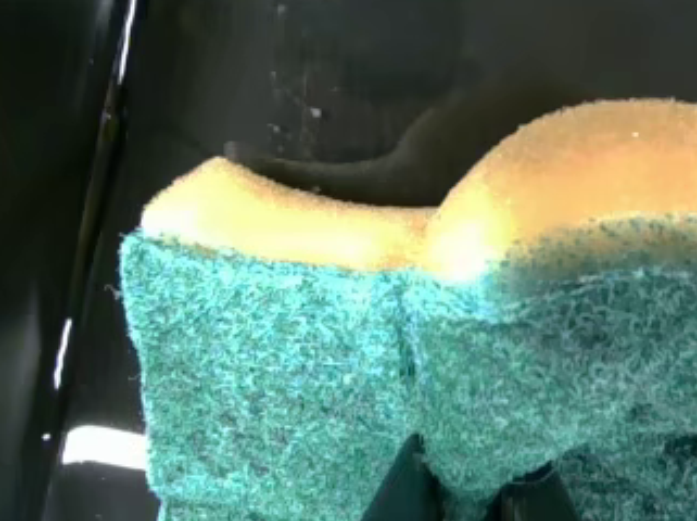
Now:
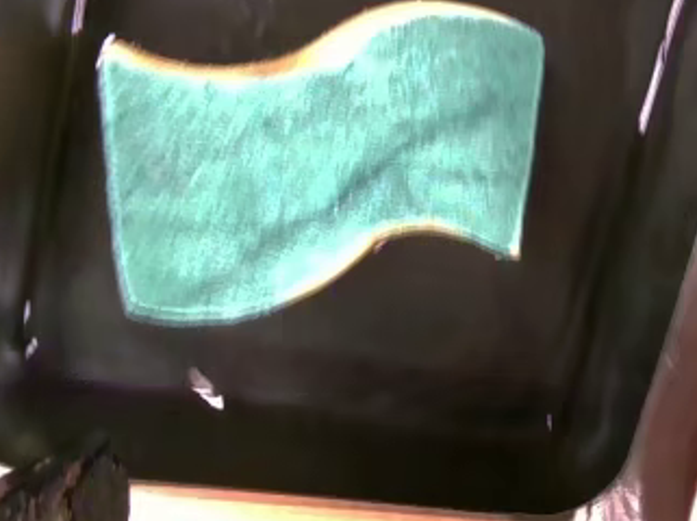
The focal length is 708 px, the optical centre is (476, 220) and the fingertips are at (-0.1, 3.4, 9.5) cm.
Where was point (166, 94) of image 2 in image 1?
[236, 299]
